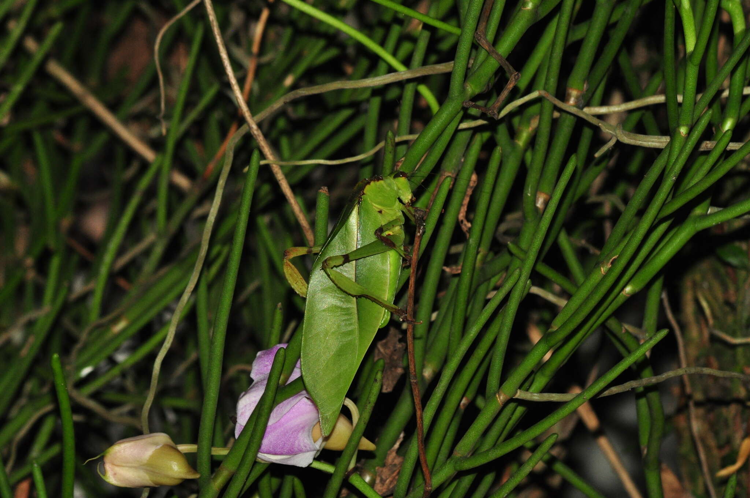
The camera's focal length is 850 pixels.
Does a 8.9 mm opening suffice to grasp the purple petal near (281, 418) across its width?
No
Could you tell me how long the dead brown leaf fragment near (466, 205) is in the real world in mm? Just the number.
17
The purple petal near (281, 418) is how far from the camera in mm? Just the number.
187
